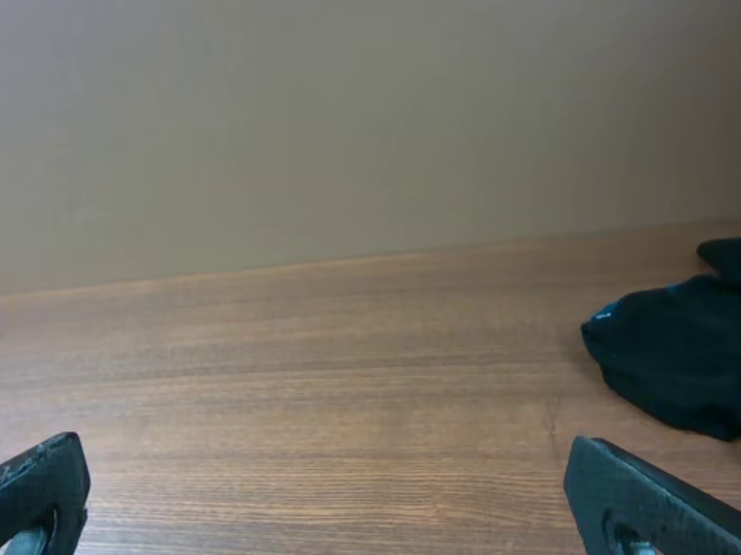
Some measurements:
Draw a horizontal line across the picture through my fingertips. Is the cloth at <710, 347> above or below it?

above

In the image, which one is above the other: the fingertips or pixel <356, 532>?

the fingertips

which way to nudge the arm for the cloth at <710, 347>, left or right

right

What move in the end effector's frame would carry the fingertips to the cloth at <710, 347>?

10.3 inches to the right / 4.8 inches down / 9.0 inches forward

